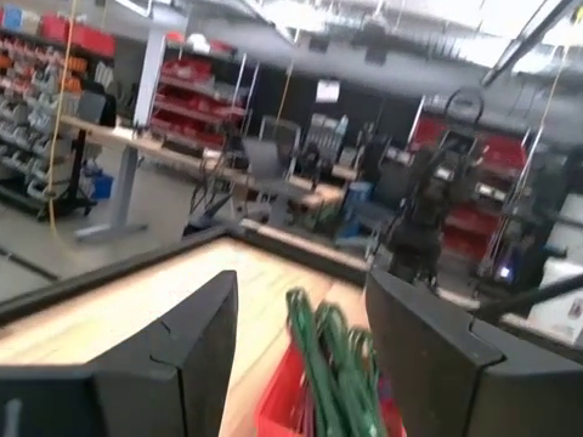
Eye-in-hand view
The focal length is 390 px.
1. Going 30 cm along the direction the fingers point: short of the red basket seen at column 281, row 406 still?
No
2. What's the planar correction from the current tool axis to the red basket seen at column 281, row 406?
Left by 0.1 cm, down by 20.1 cm
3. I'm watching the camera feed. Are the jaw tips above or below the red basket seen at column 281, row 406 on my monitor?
Above
